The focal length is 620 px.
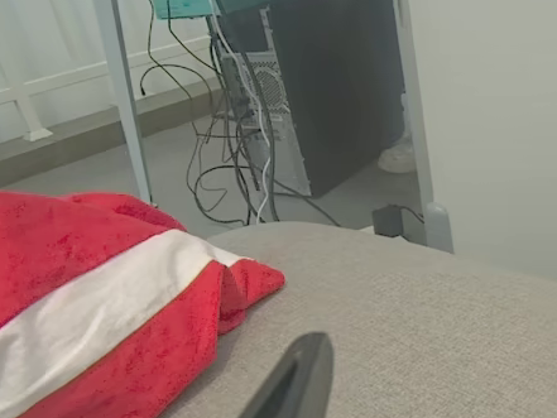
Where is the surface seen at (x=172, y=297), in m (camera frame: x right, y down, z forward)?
(-0.057, 0.050, 0.377)

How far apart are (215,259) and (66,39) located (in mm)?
1701

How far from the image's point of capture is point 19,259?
0.345 m

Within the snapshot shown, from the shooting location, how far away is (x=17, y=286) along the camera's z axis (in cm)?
33.4

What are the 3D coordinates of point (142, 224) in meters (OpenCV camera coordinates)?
(-0.079, 0.010, 0.412)

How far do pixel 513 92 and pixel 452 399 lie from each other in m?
0.430

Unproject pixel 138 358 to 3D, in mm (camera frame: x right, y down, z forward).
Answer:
(-69, 77, 346)

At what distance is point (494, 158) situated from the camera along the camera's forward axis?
697 millimetres

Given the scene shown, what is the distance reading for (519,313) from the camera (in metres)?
0.373

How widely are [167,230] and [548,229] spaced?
44.7cm

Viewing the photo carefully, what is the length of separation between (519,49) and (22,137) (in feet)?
5.306

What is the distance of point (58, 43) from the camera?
1954mm

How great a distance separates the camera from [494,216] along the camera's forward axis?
73.2 centimetres

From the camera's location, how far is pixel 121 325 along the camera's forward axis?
350mm

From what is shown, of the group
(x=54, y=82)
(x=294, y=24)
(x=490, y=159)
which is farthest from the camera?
(x=54, y=82)

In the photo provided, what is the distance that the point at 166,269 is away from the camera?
0.389 meters

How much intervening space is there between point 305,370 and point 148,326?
0.271m

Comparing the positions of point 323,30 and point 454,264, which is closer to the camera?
point 454,264

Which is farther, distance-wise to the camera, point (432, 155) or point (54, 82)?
point (54, 82)

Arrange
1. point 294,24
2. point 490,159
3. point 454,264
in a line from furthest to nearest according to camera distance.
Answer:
point 294,24 > point 490,159 > point 454,264

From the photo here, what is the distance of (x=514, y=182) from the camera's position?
68.3cm

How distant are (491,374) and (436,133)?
486 mm
